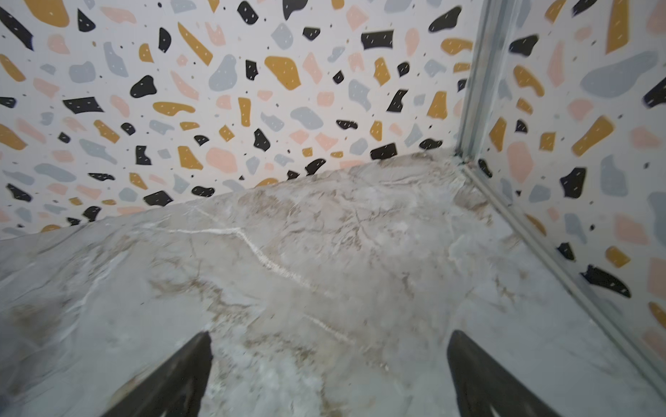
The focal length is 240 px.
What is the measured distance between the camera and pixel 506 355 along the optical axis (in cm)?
23.7

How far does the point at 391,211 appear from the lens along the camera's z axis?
0.39 metres

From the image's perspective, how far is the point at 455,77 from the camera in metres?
0.43

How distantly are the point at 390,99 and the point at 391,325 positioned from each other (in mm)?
357

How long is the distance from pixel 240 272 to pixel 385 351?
0.22 metres

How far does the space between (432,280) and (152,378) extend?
0.957 feet

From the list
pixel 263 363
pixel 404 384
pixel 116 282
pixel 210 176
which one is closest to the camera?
pixel 404 384

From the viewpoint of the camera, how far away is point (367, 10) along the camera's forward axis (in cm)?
36.1

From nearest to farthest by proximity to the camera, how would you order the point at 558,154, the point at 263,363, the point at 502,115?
the point at 263,363 → the point at 558,154 → the point at 502,115

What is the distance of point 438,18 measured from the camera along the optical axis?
1.232ft

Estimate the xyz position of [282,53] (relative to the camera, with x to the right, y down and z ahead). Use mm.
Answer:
(-81, -232, 384)

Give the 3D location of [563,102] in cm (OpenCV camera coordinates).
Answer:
(29.8, -12.9, 31.5)

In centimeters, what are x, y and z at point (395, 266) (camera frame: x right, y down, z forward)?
(8.3, 7.2, 32.3)

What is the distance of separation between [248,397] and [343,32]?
466mm

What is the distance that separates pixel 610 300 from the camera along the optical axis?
292 millimetres

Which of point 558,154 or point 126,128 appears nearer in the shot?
point 558,154

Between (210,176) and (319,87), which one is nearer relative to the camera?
(319,87)

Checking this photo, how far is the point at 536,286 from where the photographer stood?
27.7cm

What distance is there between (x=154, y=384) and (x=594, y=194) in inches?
17.25

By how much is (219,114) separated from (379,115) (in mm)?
294

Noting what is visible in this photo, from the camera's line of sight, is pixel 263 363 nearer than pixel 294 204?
Yes

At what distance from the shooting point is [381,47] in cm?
39.2

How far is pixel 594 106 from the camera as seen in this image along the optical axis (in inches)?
11.09
